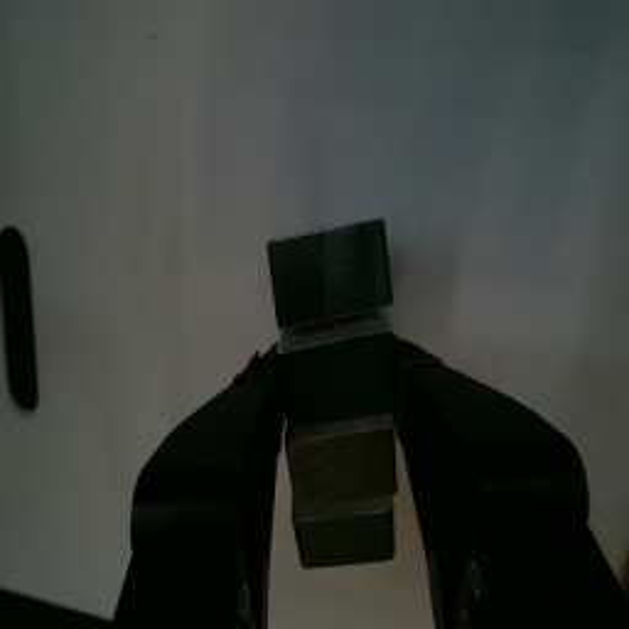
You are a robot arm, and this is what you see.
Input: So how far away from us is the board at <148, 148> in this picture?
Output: The board at <148, 148> lies at roughly 19.3 cm from the camera.
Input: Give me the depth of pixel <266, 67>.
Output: The distance between the lens and pixel <266, 67> is 17.6 cm.
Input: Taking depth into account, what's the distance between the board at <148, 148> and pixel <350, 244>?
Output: The direct distance between the board at <148, 148> and pixel <350, 244> works out to 13.2 cm.
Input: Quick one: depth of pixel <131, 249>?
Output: Pixel <131, 249> lies at roughly 20.3 cm from the camera.
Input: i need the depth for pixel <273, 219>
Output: Relative to the camera, pixel <273, 219> sits at a depth of 18.5 cm.
